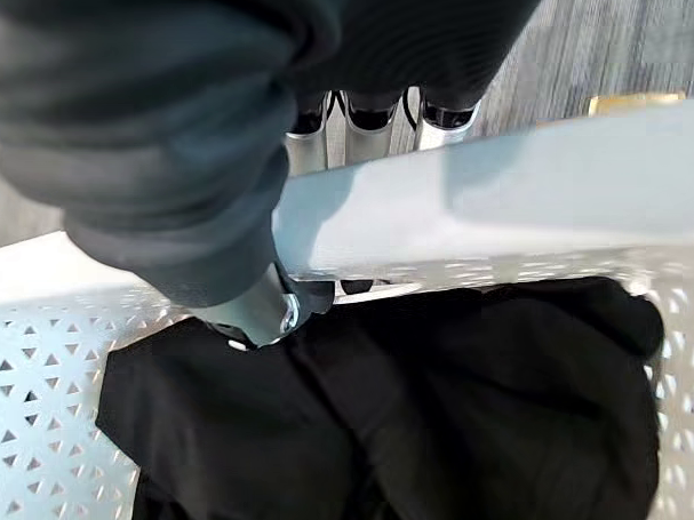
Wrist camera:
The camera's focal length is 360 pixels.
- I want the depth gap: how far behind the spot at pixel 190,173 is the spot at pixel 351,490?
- Around 10.6 centimeters deeper.
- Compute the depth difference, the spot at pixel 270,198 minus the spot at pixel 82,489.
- Roughly -11.4 centimeters.
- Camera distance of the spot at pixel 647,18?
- Close to 53.5 centimeters.
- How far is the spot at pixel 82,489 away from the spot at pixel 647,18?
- I get 81.0 centimeters.
